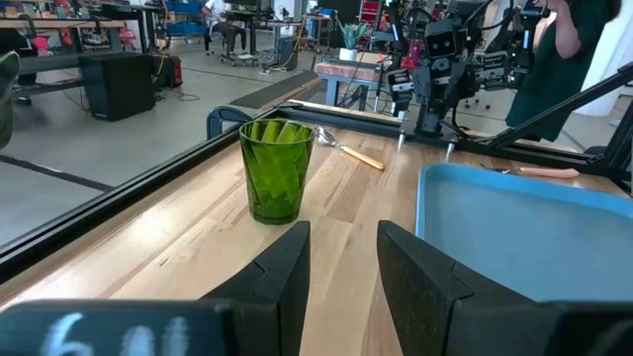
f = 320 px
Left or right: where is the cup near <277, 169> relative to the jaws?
Left.
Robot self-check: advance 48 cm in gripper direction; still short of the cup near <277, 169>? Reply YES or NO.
NO
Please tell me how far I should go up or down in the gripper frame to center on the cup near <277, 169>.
Down 5.8 cm.
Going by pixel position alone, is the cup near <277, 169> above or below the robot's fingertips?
Above.
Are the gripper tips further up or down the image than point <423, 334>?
Up.
